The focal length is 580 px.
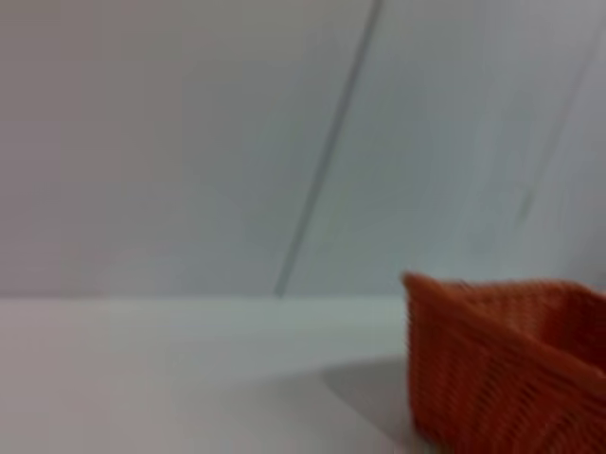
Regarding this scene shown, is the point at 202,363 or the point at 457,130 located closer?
the point at 202,363

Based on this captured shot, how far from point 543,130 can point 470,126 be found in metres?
0.130

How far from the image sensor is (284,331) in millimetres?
521

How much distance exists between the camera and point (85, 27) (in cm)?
37.8

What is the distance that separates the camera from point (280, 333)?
0.515 m

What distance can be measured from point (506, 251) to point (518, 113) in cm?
20.0

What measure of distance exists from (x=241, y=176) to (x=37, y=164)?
0.163 meters

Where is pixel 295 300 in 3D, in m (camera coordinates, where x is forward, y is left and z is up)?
(0.597, 0.001, -0.074)

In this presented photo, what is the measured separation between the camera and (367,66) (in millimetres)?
517

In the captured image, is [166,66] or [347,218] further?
[347,218]

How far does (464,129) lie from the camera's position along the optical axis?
0.621 meters

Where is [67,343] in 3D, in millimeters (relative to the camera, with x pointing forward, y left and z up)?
(399, 157, -79)

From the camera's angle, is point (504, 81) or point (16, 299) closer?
point (16, 299)

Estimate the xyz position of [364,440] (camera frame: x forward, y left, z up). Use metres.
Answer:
(0.397, -0.046, -0.144)

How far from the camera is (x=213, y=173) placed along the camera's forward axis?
0.481 meters

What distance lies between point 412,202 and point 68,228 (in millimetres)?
356

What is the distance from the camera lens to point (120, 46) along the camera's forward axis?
15.62 inches

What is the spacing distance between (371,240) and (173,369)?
0.942ft

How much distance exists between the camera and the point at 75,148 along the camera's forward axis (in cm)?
41.2

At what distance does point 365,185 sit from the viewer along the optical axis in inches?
22.88

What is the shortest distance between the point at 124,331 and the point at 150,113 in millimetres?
165
